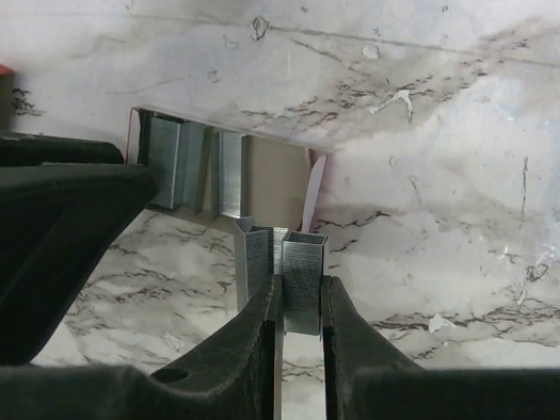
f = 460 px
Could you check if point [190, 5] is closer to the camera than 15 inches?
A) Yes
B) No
A
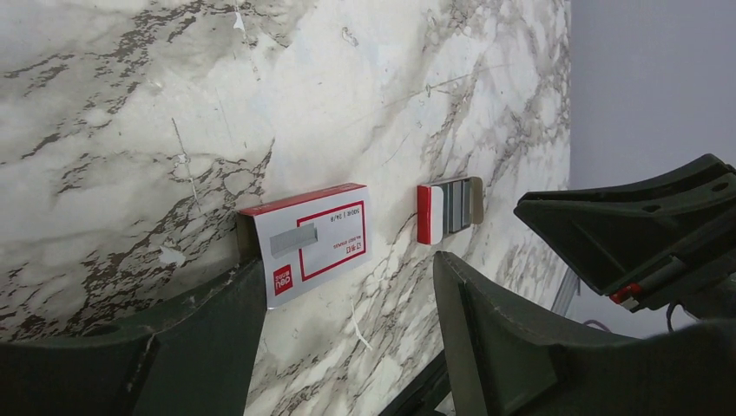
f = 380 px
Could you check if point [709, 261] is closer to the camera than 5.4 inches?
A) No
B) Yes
A
